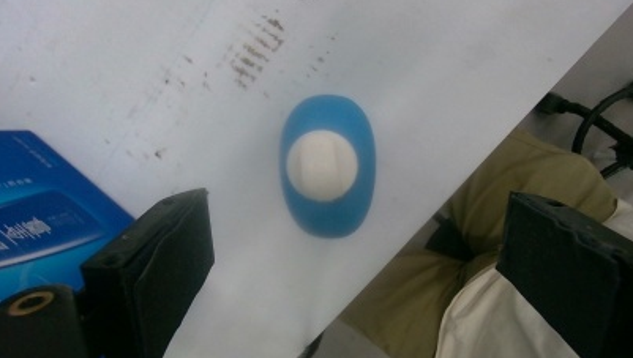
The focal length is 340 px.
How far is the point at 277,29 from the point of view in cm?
33.1

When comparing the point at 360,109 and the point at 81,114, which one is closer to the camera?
the point at 360,109

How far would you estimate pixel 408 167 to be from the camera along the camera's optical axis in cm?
33.9

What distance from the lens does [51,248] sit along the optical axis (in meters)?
0.275

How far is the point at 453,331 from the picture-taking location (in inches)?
17.60

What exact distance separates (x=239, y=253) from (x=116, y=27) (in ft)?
0.862

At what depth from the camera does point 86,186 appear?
1.180ft

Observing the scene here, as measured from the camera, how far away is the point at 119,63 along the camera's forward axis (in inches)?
13.87

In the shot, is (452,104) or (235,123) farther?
(235,123)

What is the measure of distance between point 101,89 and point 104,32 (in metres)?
0.057

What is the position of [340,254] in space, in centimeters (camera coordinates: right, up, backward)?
(2.5, -8.0, -35.9)

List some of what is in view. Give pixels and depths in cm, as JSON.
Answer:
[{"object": "blue bottle", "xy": [327, 175], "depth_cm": 15.2}]

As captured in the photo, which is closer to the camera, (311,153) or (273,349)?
(311,153)

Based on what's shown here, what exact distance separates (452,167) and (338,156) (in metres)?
0.223

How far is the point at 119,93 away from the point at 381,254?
0.320m

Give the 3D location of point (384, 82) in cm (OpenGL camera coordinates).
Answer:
(6.5, 9.2, -32.8)

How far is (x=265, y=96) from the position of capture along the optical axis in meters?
0.342

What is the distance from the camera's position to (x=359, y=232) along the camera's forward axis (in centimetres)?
35.4
